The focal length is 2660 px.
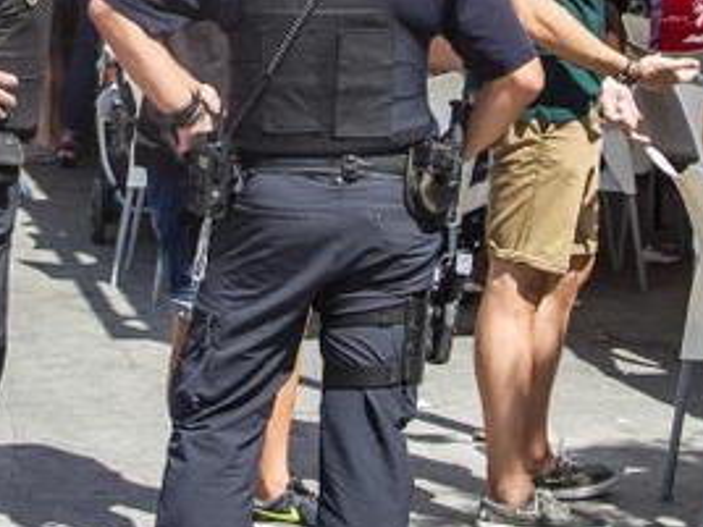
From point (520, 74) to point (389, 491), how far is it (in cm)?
86

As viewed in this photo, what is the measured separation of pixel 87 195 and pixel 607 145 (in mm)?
3521

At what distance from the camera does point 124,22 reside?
16.7 feet

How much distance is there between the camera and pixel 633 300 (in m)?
9.93

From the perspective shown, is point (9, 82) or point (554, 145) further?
point (554, 145)

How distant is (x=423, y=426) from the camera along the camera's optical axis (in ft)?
25.6

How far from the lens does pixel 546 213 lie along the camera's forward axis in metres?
6.36

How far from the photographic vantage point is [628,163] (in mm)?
9707

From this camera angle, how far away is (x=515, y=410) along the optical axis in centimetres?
650

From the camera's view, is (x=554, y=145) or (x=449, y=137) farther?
(x=554, y=145)

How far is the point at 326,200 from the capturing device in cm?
500

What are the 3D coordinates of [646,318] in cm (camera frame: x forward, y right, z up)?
(958, 106, -20)

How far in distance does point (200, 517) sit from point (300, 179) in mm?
662

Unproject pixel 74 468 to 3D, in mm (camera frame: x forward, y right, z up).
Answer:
(7192, -743, -548)

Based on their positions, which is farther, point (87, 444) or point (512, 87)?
point (87, 444)

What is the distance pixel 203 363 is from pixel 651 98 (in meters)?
5.15

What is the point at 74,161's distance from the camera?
13.4 meters

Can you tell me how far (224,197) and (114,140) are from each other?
147 inches

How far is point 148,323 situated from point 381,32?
174 inches

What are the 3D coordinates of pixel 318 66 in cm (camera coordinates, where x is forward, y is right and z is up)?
(498, -6, 37)

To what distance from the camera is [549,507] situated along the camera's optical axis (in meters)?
6.59
